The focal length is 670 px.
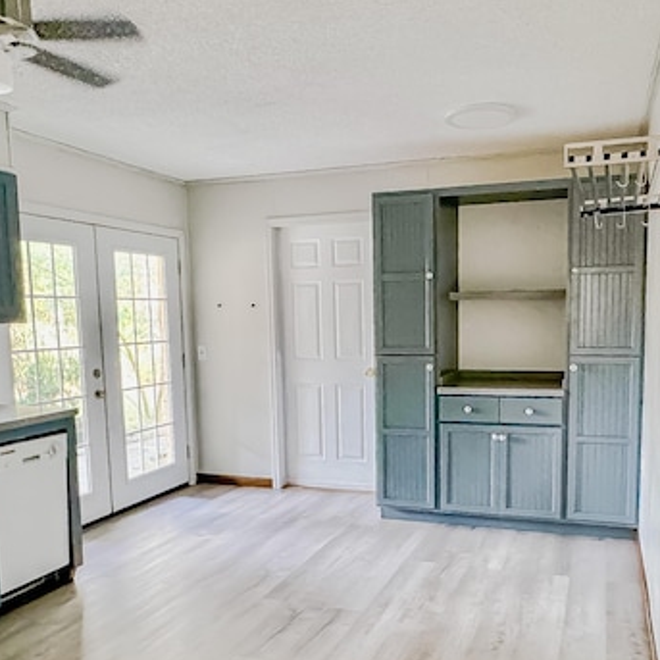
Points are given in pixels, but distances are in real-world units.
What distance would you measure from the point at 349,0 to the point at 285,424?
11.9 ft

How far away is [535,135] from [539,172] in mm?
426

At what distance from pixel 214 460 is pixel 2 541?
8.40ft

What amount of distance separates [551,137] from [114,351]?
3278mm

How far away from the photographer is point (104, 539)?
4.31m

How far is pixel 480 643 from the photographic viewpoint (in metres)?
2.69

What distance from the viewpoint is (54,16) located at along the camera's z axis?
2.62m

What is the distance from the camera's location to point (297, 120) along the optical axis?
12.9 feet

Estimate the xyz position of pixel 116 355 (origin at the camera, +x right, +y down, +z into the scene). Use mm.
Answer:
(-1501, 198, 4910)

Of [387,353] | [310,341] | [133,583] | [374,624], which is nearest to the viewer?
[374,624]

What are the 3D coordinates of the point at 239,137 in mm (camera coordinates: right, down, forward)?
(-537, -1158, 4301)

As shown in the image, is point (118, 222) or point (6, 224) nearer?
point (6, 224)

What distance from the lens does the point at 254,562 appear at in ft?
12.4

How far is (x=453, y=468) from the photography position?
430cm

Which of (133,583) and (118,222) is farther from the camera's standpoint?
(118,222)

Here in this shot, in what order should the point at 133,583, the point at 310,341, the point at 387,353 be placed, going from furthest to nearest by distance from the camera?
the point at 310,341
the point at 387,353
the point at 133,583

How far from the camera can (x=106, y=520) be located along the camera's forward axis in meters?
4.70

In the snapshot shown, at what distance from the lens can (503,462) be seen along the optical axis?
415 centimetres

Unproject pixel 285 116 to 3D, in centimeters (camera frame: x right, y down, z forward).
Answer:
(-23, -116, 385)

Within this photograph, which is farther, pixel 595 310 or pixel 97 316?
pixel 97 316

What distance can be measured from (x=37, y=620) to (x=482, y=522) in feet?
8.71

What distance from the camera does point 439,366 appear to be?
14.5ft

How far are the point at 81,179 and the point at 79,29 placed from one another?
2067 millimetres
